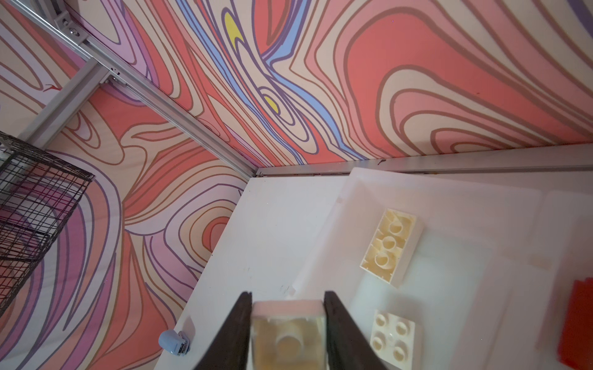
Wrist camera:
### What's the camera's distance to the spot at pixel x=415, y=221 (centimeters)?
Its depth is about 20.2 cm.

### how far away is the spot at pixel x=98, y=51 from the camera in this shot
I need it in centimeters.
Estimated at 40.7 cm.

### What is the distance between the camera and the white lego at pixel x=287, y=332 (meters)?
The depth is 0.080 m.

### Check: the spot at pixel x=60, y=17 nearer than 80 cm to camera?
yes

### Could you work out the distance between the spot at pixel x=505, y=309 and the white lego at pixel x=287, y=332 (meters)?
roughly 0.106 m

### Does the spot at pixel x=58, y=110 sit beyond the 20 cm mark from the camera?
yes

